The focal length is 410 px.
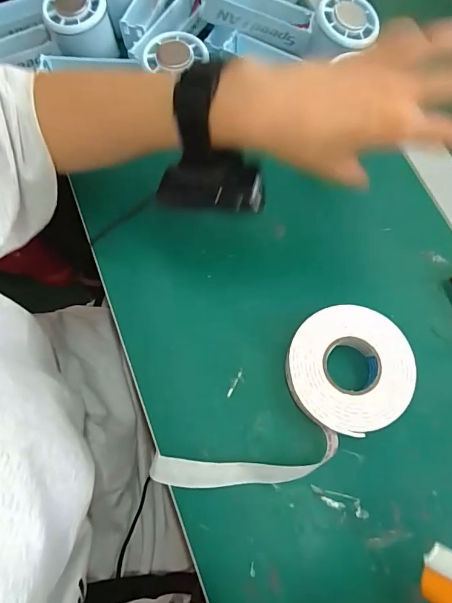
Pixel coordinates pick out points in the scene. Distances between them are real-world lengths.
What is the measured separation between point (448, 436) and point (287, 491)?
130 mm

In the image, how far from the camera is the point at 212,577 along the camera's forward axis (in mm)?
275

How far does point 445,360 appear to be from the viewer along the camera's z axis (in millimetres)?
325

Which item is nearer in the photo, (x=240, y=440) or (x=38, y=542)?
(x=38, y=542)

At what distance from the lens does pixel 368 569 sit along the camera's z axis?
276mm

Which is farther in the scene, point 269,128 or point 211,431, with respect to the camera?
point 211,431

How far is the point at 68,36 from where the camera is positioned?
35.9 centimetres

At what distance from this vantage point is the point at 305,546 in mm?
282

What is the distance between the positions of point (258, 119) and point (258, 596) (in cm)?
30.1

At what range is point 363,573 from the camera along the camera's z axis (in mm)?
276

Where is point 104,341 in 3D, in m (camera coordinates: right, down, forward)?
(-0.149, 0.049, 0.497)

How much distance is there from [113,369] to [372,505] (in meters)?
0.307

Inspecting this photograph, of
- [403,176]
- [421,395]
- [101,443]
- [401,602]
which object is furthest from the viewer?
[101,443]

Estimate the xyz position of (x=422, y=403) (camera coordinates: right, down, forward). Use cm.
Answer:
(15.2, 7.9, 31.4)

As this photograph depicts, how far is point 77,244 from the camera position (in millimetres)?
1009

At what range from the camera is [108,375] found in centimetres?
46.2

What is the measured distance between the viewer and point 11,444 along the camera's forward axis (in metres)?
0.231

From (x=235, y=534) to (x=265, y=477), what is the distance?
0.044 meters

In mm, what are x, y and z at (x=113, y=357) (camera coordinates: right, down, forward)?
(-135, 67, 487)

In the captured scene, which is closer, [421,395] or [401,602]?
[401,602]

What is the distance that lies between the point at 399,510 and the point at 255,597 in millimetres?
116

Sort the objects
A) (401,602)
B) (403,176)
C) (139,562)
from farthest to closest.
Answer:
(139,562) > (403,176) > (401,602)
